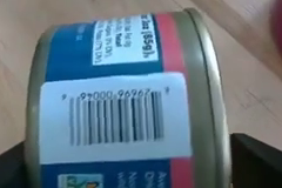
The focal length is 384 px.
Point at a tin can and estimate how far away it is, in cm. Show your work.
Pixel: (122, 159)
Endpoints: (28, 172), (230, 147)
Apparent span = √((230 − 28)² + (172 − 147)²) = 204 px
Actual span ≈ 4.4 cm
Depth = focal length × actual span ÷ apparent span = 384 × 4.4 ÷ 204 = 8.3 cm
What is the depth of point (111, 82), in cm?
8.7
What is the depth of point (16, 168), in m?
0.08
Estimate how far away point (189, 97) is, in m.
0.08
